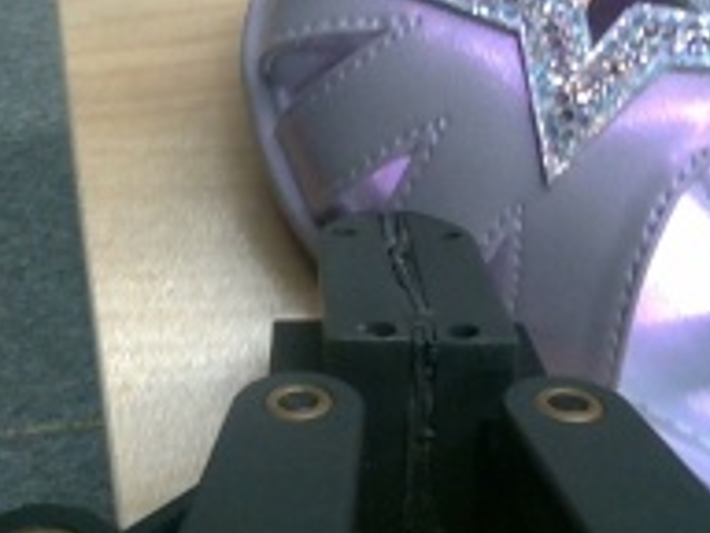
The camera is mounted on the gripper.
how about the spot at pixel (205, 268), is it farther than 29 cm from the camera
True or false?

False.

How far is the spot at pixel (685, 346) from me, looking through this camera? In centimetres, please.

9.9 cm.

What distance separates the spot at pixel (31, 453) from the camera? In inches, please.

27.1 in.

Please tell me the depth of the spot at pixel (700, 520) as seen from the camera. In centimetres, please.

6.1 cm.

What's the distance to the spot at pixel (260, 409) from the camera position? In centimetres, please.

7.5 cm.

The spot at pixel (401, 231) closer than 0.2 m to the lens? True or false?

True.

